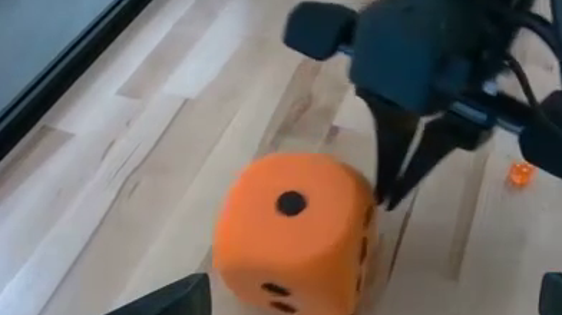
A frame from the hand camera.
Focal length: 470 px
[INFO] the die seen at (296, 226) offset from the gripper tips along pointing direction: 11.1 centimetres.
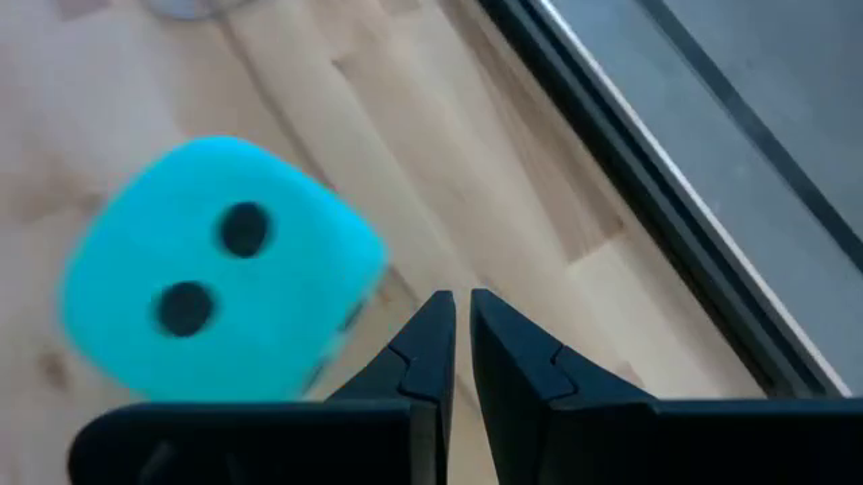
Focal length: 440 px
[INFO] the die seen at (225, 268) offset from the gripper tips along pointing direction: 2.4 centimetres.
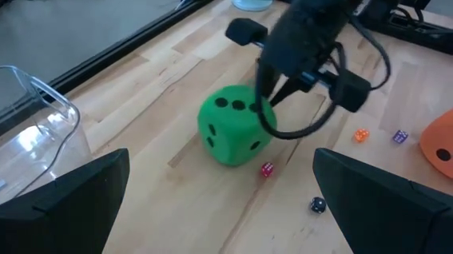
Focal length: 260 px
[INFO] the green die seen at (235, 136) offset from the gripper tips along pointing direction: 17.4 centimetres.
